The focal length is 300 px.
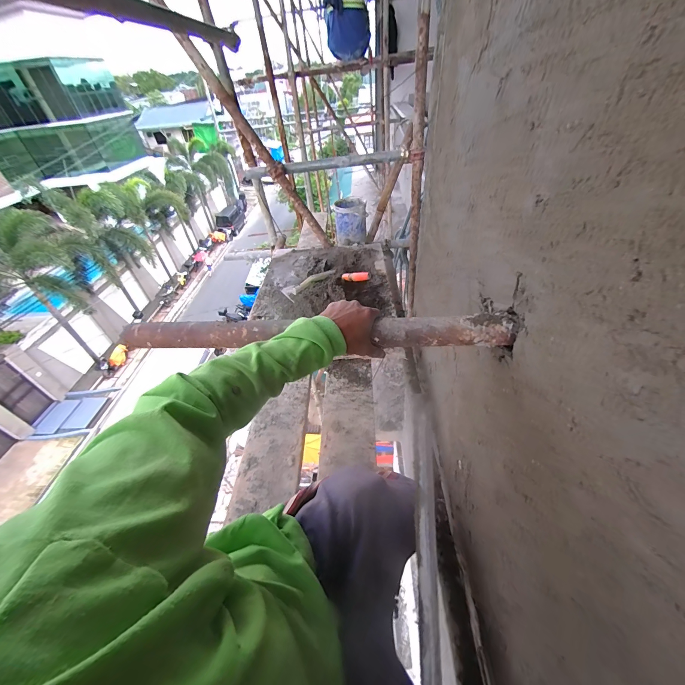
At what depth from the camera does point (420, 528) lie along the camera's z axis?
293 millimetres

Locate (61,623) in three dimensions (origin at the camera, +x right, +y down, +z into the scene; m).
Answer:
(-0.110, 0.110, 0.118)

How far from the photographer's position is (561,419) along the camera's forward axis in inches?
12.91

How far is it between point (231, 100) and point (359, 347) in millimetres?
1427

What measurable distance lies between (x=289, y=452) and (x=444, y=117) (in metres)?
0.892

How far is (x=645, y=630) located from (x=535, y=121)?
0.500 meters

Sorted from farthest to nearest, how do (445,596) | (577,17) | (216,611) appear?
(445,596) > (577,17) > (216,611)

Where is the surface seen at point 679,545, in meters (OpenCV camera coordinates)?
(0.234, 0.141, 0.209)

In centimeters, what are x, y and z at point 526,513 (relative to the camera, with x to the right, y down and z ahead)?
(25.8, 23.9, 42.1)

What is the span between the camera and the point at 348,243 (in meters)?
1.618

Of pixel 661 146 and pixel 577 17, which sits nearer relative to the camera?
pixel 661 146

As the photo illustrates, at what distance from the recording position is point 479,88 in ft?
1.633

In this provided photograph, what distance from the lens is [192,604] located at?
0.162 m

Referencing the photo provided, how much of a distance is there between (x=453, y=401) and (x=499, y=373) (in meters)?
0.283

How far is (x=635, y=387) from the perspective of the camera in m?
0.238

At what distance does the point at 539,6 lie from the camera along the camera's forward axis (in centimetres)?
33.1

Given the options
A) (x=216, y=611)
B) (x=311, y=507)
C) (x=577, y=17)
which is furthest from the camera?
(x=311, y=507)

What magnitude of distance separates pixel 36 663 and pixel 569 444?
40.7 cm

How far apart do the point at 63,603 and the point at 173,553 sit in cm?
9.2

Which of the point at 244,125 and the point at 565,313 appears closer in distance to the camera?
the point at 565,313

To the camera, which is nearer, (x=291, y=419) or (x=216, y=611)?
(x=216, y=611)

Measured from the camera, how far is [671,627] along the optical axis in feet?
0.710

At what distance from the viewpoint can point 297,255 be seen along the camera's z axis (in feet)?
4.938
